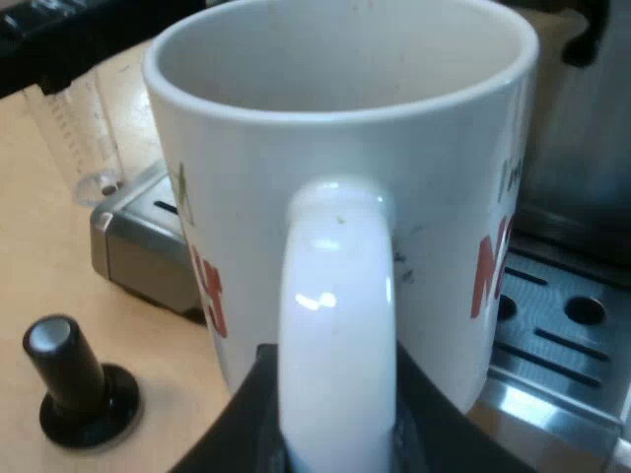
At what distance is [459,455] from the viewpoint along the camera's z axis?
72 millimetres

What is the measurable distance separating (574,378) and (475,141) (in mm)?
190

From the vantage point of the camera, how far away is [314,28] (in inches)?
6.41

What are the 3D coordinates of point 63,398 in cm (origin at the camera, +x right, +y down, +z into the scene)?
(-12.7, 7.4, 29.6)

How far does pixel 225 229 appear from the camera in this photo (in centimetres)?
12.2

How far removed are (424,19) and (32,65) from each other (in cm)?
13.8

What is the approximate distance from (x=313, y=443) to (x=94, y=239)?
1.022 ft

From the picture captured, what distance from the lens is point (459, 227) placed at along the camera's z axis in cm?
12.6

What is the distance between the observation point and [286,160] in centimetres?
10.7

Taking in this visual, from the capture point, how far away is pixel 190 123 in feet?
0.365

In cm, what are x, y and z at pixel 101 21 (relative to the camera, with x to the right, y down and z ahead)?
(-8.1, -8.2, 22.0)

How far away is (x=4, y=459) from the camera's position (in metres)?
0.307

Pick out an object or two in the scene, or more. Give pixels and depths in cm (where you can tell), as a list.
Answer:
- handle (338, 324): 8.6 cm
- measuring glass (84, 138)
- slotted metal drip tray (553, 336): 28.4 cm
- black knob (75, 379): 29.0 cm

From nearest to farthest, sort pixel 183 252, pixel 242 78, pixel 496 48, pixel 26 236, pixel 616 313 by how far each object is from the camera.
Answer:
1. pixel 496 48
2. pixel 242 78
3. pixel 616 313
4. pixel 183 252
5. pixel 26 236

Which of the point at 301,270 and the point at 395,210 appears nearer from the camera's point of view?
the point at 301,270

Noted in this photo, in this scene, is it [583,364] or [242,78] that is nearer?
[242,78]

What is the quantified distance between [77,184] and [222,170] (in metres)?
0.362

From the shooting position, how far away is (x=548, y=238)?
32.9 cm
